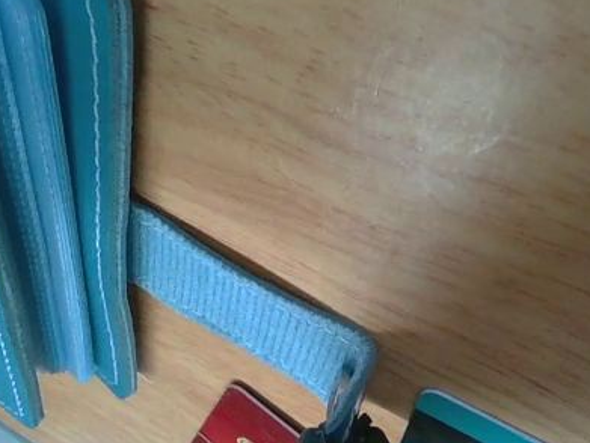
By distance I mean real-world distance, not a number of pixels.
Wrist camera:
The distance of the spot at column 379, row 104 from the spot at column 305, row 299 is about 38 mm.
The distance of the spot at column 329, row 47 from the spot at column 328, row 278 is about 35 mm.
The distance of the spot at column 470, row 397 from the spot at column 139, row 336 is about 76 mm.
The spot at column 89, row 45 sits 72 mm from the camera.
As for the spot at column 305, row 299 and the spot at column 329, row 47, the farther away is the spot at column 305, row 299.
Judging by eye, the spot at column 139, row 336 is 132 mm from the camera.
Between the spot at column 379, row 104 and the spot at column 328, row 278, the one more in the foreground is the spot at column 379, row 104.
